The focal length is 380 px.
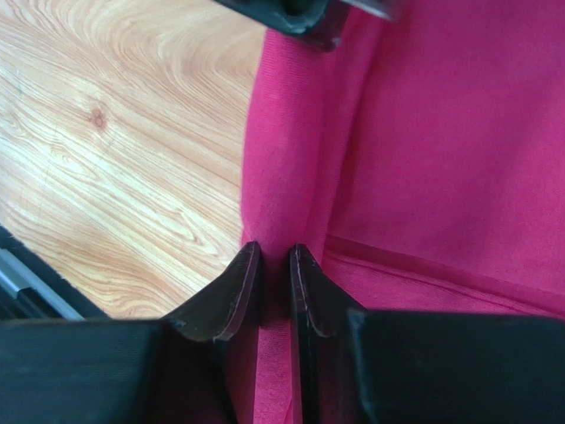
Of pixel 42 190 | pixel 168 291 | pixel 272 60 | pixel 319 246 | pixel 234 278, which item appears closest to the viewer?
pixel 234 278

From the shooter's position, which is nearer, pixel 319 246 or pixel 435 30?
pixel 435 30

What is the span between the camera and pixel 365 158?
5.86 inches

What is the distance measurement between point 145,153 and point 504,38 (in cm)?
17.5

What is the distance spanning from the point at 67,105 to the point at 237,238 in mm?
152

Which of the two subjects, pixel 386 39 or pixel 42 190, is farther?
pixel 42 190

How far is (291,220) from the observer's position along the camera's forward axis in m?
0.136

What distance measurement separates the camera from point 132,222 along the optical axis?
0.222 metres

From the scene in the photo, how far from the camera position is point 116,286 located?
23.5cm

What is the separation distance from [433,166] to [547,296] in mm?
56

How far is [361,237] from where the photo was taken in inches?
6.05

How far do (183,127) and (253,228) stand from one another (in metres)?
0.088

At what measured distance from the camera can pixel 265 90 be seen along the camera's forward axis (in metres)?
0.131

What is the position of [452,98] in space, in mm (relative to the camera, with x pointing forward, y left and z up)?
(132, -59, 39)

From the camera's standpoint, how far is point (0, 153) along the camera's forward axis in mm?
285

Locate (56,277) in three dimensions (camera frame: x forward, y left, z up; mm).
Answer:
(277, 169, -49)

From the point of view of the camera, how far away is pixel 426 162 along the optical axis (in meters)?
0.138

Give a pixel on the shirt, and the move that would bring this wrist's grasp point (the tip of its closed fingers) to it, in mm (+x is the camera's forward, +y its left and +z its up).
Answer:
(503, 132), offset (-23, -78, 43)
